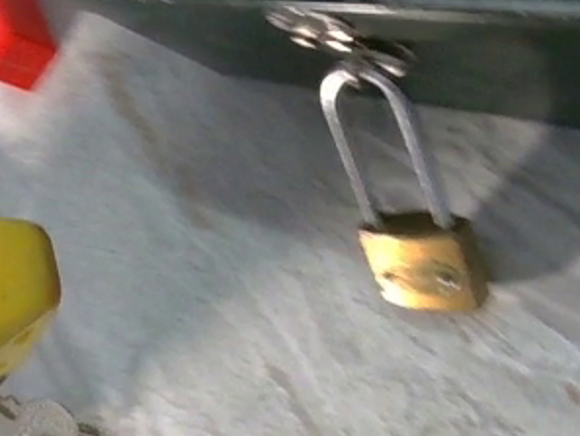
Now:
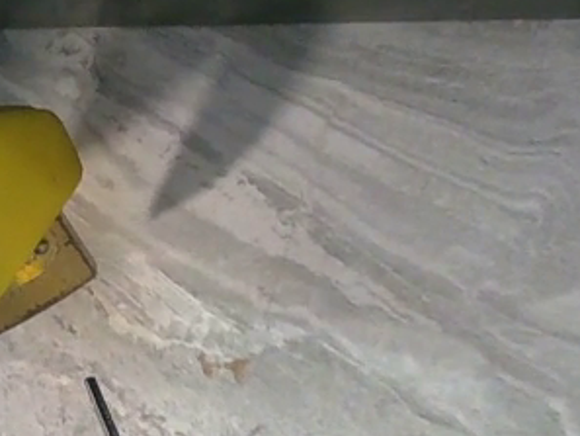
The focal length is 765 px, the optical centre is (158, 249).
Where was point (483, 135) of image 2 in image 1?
out of view
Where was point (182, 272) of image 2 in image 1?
[558, 320]
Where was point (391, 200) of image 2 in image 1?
out of view
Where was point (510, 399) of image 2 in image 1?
out of view
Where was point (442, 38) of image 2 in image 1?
out of view
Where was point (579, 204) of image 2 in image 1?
out of view
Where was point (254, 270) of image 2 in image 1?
out of view
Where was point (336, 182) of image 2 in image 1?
out of view
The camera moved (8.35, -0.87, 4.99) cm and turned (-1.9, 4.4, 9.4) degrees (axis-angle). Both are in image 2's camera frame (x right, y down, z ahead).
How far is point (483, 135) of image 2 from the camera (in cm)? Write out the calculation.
Match in image 1: out of view, so can't triangulate
Depth by eye ~ 11.2 cm
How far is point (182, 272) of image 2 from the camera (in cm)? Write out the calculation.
Match in image 1: (558, 320)
Lens distortion: small
With the camera's turn undone = (558, 320) rotated by (1.9, -4.4, -9.4) degrees = (490, 233)
Parallax in x = 490 - 182 = 308 px
Pixels from centre = 490 - 158 = 332 px
Depth = (focal length * move right - pixels from centre * move ahead) / parallax = (765 * 8.35 - 332 * 4.99) / 308 = (6387.75 - 1656.68) / 308 = 4731.07 / 308 = 15.4 cm
